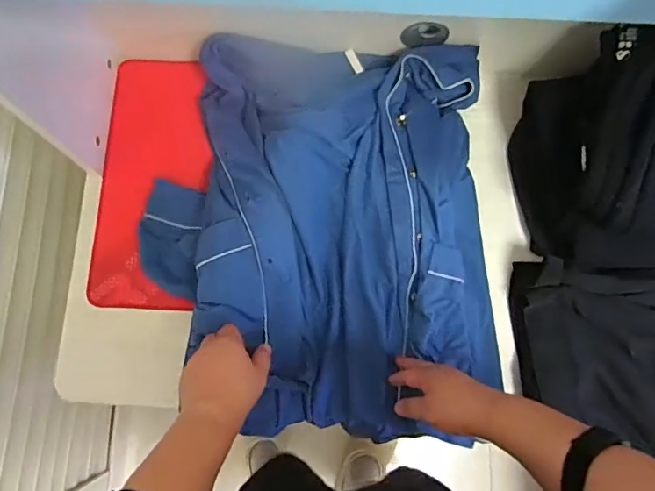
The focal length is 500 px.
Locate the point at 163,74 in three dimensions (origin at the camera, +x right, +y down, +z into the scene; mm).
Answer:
(-261, -271, 775)

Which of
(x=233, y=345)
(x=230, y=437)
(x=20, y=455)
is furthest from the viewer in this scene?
(x=20, y=455)

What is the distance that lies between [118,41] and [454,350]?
0.67 meters

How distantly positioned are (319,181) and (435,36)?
0.26 m

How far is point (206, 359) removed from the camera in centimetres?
55.0

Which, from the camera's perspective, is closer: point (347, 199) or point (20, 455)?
point (347, 199)

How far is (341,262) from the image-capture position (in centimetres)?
71.6

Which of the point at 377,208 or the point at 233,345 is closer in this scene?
the point at 233,345

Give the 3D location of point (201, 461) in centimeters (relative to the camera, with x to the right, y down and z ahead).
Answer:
(-11.9, 20.2, 46.8)

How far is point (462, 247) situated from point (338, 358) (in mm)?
232

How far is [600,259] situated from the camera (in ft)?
2.25

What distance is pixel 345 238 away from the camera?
710mm

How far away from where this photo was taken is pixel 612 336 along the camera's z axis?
2.320 ft

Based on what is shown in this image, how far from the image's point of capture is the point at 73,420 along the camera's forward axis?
109.2cm

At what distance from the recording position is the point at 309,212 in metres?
0.70

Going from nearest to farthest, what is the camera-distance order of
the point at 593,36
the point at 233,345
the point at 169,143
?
the point at 233,345, the point at 593,36, the point at 169,143

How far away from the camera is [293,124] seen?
710mm

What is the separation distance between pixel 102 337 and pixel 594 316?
67.5cm

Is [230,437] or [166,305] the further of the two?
[166,305]

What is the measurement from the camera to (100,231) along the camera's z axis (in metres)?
0.73

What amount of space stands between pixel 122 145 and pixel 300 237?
317 millimetres

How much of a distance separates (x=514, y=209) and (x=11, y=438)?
0.92m

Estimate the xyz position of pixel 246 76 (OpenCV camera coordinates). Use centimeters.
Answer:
(-12.2, -25.3, 73.8)
